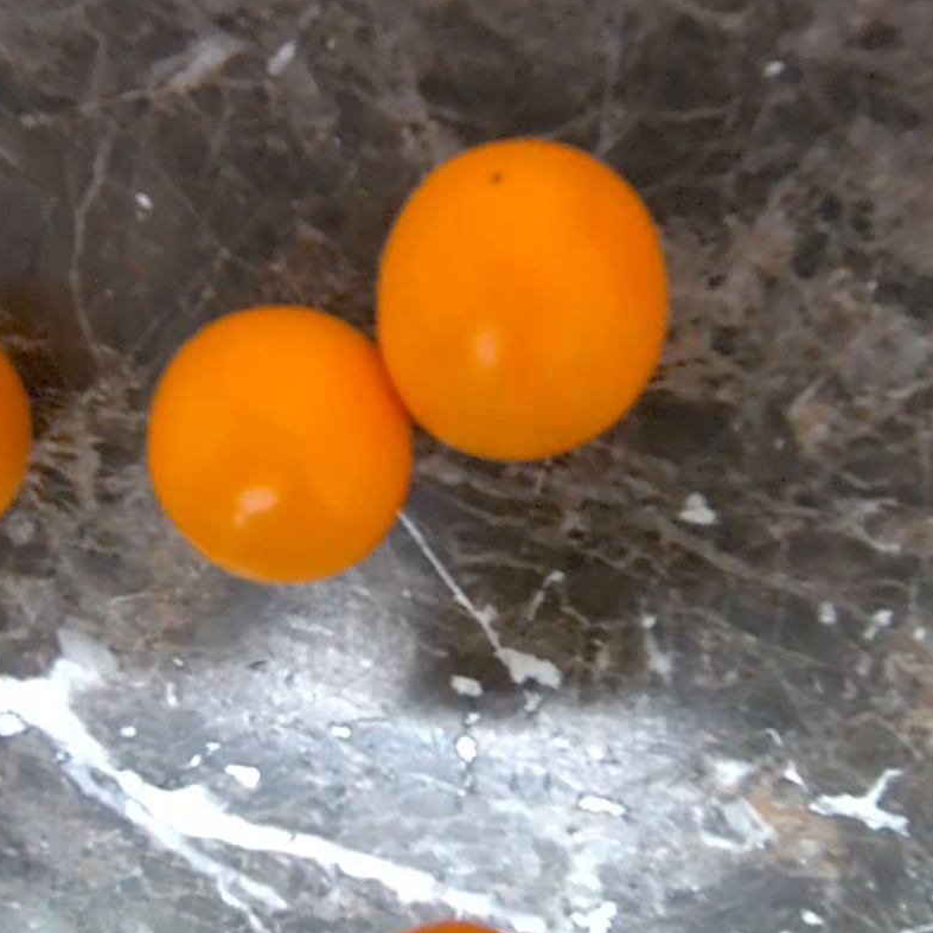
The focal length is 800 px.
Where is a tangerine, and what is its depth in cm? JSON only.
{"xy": [524, 292], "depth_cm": 8.3}
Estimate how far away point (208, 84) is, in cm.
10.6
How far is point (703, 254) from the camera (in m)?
0.11
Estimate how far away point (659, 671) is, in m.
0.12
